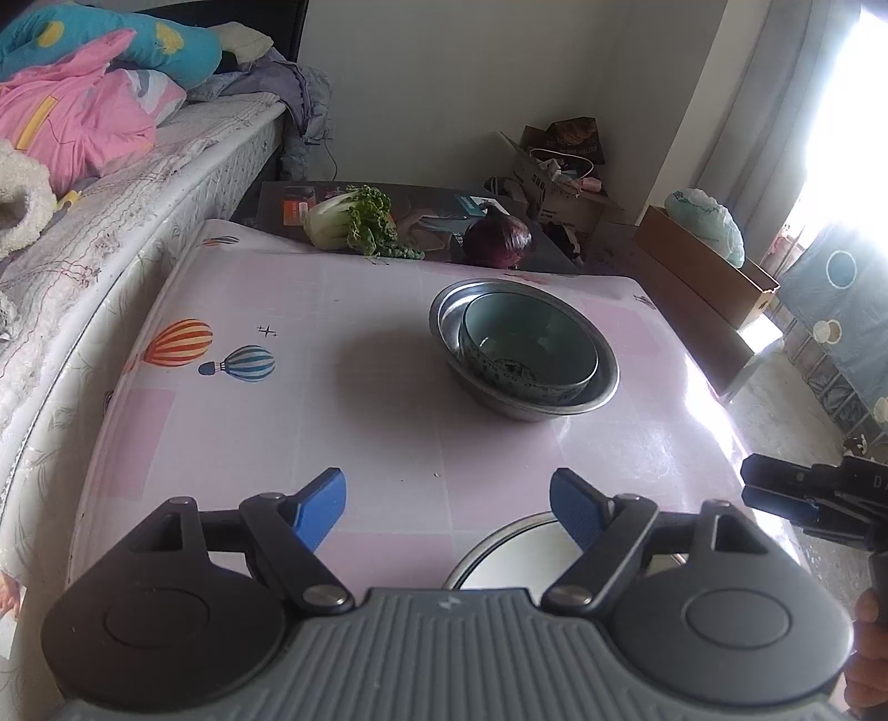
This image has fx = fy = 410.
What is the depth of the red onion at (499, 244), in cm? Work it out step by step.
True size ≈ 8.3 cm
Opposite edges: (474, 223), (519, 260)
Size in pixels = √((519 − 474)² + (260 − 223)²) = 58 px
Distance from the camera = focal length × true size ÷ size in pixels = 410 × 8.3 ÷ 58 = 58.7 cm
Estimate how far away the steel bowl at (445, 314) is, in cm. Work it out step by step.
True size ≈ 16.0 cm
Opposite edges: (431, 304), (609, 398)
Size in pixels = √((609 − 431)² + (398 − 304)²) = 201 px
Distance from the camera = focal length × true size ÷ size in pixels = 410 × 16.0 ÷ 201 = 32.6 cm
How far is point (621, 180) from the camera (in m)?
1.370
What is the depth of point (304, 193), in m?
0.660
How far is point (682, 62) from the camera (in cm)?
95.4
